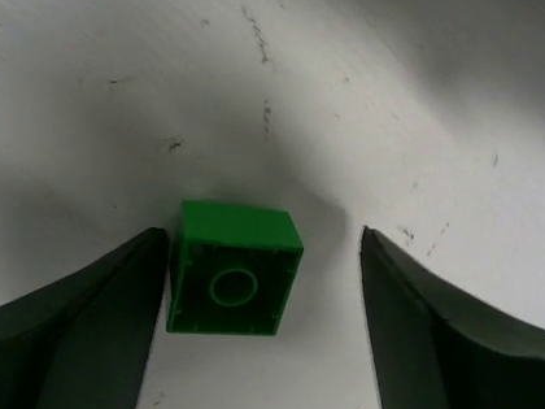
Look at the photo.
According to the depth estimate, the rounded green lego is 14.2 cm from the camera.
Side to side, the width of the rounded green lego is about 1.3 cm.
